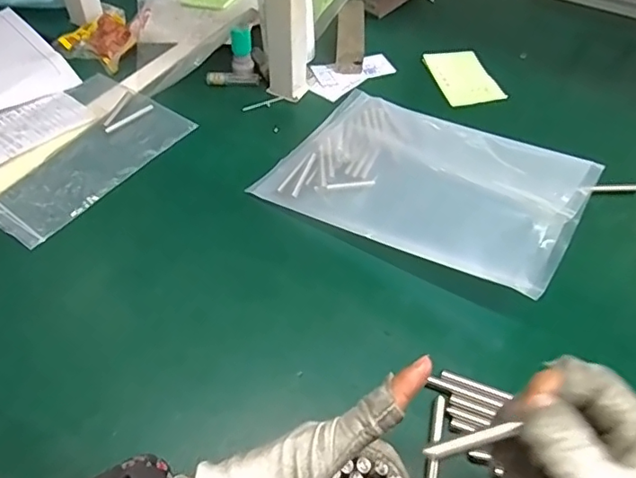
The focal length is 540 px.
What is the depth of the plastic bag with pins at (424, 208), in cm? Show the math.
Opposite edges: (292, 149), (567, 249)
True span ≈ 26.1 cm
Apparent span = √((567 - 292)² + (249 - 149)²) = 293 px
Depth = focal length · true span / apparent span = 540 · 26.1 / 293 = 48.1 cm
